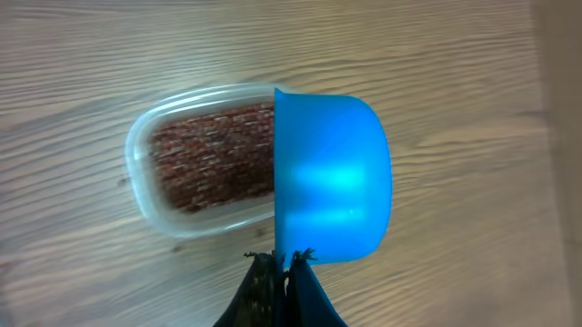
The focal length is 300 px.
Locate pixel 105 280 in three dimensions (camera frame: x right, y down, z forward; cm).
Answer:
(-18.1, 11.7, 28.8)

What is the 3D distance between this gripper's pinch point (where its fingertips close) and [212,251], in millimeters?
245

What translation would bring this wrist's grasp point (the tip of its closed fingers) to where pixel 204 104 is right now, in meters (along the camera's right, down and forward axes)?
(-0.070, -0.083, 0.152)

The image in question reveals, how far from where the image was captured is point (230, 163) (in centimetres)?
28.7

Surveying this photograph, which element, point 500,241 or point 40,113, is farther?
point 500,241

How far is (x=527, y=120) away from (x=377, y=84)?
27.5 cm

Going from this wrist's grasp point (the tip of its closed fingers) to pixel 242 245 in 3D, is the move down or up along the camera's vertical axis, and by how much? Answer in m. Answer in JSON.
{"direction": "down", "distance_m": 0.058}

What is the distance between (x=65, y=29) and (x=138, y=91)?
0.269 ft

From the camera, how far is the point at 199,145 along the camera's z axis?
0.900 feet

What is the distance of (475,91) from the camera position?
42.2 cm

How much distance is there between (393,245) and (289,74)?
256 mm

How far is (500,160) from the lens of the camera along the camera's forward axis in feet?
1.441

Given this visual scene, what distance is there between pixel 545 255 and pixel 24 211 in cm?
69.7

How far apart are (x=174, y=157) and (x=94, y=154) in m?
0.086

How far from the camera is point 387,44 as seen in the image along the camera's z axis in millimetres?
376

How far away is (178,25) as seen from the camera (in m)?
0.301

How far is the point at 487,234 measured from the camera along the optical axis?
435 millimetres

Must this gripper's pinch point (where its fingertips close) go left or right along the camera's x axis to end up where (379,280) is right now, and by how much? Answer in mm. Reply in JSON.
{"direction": "right", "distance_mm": 119}

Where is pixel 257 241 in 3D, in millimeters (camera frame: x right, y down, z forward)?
(-34, 89, 332)

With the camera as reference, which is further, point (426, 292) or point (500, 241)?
point (500, 241)

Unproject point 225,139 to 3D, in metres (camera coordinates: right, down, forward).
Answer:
(-0.061, -0.022, 0.283)

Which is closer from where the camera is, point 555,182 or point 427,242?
point 427,242

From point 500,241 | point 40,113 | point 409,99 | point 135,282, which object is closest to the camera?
point 40,113

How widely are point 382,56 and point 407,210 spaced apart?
203 mm

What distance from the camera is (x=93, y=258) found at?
28.4cm

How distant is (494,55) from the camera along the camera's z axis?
1.414 feet

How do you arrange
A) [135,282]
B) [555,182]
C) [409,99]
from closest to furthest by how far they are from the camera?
[135,282] < [409,99] < [555,182]
